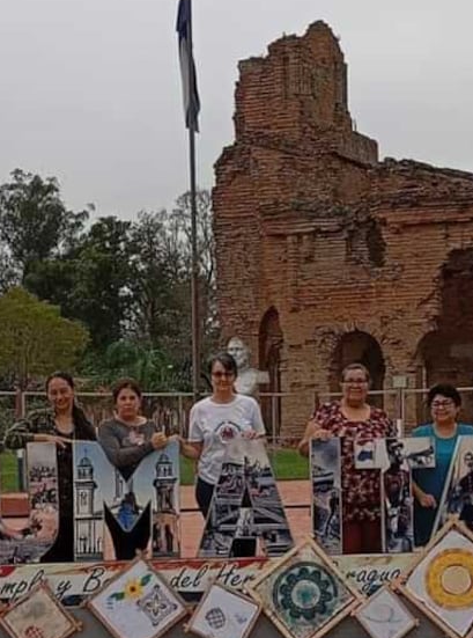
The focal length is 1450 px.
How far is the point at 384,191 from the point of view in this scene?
104 ft

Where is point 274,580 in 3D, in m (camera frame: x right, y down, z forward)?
(0.21, 1.46, 8.14)

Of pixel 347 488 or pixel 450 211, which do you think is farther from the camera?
pixel 450 211

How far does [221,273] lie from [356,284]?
353cm

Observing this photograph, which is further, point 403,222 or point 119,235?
point 119,235

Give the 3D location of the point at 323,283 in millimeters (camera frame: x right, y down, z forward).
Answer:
(1926, -797, 32206)

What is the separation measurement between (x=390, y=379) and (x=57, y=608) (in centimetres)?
2344

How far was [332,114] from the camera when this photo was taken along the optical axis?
113 ft

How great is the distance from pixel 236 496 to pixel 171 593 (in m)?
0.82

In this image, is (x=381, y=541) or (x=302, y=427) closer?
(x=381, y=541)

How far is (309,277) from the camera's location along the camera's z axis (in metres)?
32.3

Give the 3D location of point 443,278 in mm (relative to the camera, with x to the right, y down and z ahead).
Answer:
(4610, -902, 32289)

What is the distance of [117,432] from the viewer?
28.2ft

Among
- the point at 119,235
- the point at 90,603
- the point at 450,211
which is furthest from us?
the point at 119,235

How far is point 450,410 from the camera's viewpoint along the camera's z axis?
8782 millimetres

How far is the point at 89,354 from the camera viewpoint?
1898 inches

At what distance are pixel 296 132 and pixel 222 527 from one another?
25.0m

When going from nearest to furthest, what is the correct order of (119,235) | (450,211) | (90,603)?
(90,603) → (450,211) → (119,235)

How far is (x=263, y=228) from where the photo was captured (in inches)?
1287

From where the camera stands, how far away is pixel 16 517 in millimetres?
11412

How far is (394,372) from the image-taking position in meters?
31.3

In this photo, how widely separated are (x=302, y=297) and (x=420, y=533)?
23.5m

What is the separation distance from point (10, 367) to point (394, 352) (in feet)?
47.8
